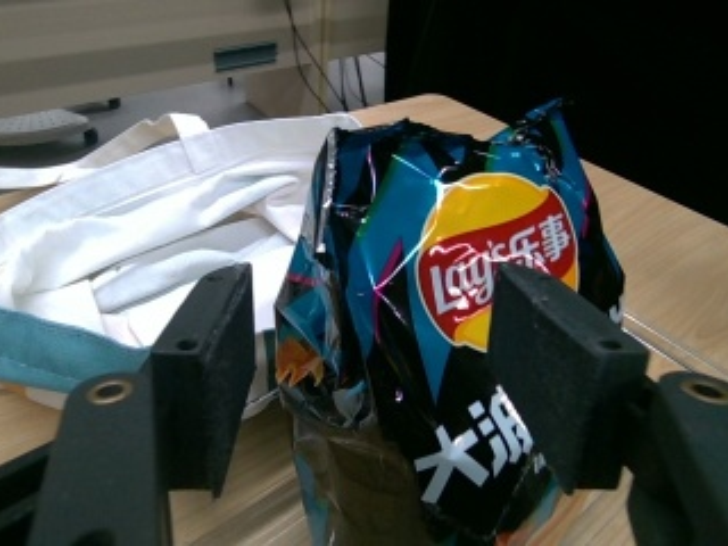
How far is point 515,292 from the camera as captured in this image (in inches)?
3.72

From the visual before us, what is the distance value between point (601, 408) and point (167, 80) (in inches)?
63.66

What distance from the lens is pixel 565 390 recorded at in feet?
0.262

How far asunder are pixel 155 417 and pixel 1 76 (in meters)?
1.519

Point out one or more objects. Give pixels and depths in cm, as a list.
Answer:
- chip bag [453, 331]: 13.2 cm

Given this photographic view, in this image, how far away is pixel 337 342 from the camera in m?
0.132

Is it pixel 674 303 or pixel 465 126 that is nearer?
pixel 674 303

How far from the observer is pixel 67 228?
0.337 metres

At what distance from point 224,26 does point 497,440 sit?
1595 millimetres

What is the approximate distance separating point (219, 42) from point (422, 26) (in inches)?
24.00

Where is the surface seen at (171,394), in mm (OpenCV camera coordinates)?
(-28, 18, 69)

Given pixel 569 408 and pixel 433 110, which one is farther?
pixel 433 110

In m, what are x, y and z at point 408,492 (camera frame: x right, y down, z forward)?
(0.012, 0.062, 0.140)

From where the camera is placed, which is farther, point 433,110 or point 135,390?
point 433,110

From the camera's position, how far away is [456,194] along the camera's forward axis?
0.456 ft

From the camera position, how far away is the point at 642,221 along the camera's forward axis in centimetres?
50.6

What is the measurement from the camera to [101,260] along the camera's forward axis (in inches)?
13.58

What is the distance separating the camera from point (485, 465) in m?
0.140
